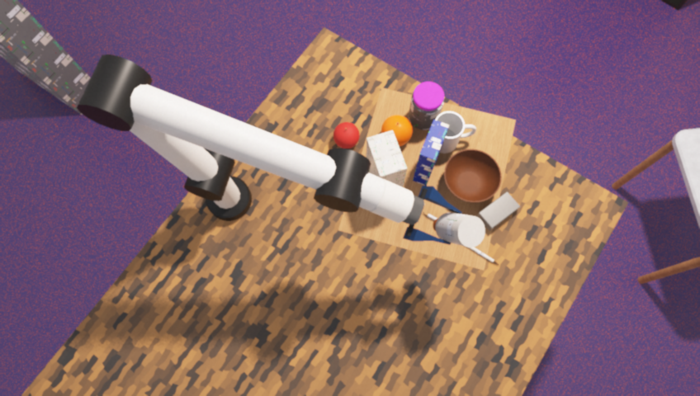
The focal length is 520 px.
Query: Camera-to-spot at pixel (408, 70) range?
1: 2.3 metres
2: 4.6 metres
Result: 1
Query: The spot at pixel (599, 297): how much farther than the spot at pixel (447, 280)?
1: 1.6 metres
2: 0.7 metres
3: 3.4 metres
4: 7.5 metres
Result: 2
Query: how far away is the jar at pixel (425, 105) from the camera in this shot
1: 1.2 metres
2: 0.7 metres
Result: 1
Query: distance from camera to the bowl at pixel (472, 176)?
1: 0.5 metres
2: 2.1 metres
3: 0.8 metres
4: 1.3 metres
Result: 4
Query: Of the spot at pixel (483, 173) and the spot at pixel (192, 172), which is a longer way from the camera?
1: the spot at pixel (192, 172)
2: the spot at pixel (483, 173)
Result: 2
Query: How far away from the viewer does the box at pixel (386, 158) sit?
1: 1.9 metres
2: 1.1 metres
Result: 2
